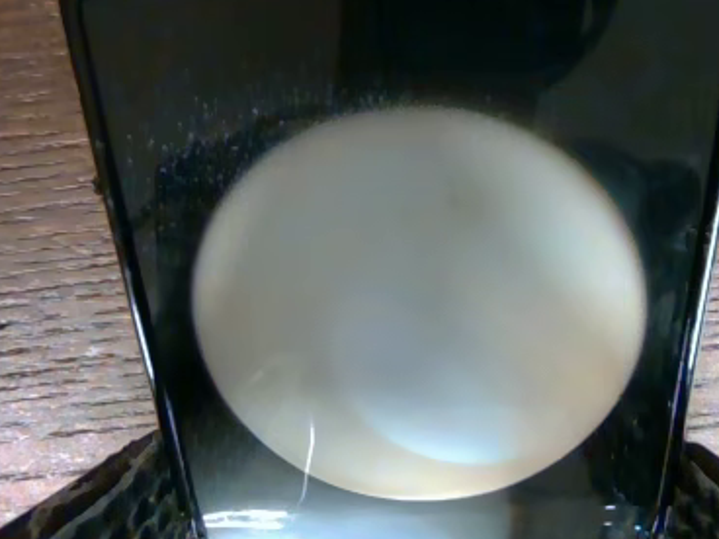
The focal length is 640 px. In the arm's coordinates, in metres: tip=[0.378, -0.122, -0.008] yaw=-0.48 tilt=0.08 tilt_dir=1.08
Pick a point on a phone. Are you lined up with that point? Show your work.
Phone: at (546, 14)
Spot straight below the gripper: (431, 474)
Error right in the picture ≈ 0.011 m
Error up in the picture ≈ 0.065 m
Picture right, in the arm's axes = (cos(yaw), sin(yaw)) = (cos(-0.48), sin(-0.48)) = (0.887, -0.462)
Picture up, in the arm's axes = (-sin(yaw), cos(yaw)) = (0.462, 0.887)
Move = error right * picture right + error up * picture up = 0.011 * (0.887, -0.462) + 0.065 * (0.462, 0.887) = (0.040, 0.053) m
New position = tip + move = (0.378, -0.122) + (0.040, 0.053) = (0.418, -0.069) m
Length of the move = sqrt(0.040^2 + 0.053^2) = 0.066 m
Lined up (within 0.02 m)? 0.066 >= 0.02, so no
